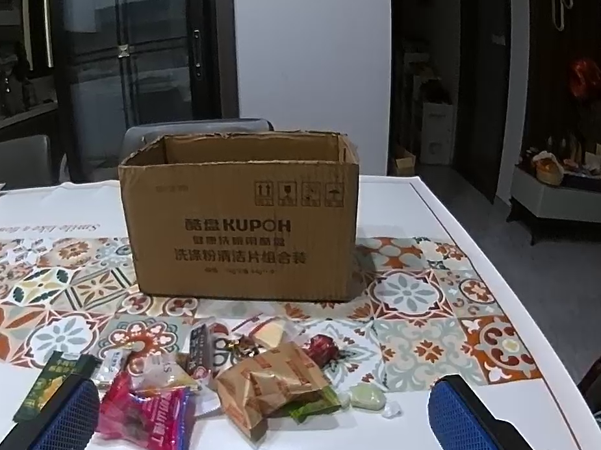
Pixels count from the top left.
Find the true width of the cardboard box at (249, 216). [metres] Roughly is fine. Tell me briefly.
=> Edge to edge, the cardboard box at (249, 216) spans 0.23 metres.
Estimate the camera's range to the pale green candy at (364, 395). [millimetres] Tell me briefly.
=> In camera coordinates, the pale green candy at (364, 395) has a depth of 293 millimetres.
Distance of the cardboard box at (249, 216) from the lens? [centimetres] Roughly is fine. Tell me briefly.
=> Along the camera's viewing axis, the cardboard box at (249, 216) is 38 centimetres out.
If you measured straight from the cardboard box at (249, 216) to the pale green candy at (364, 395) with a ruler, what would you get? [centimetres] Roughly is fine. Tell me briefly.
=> The cardboard box at (249, 216) and the pale green candy at (364, 395) are 19 centimetres apart.
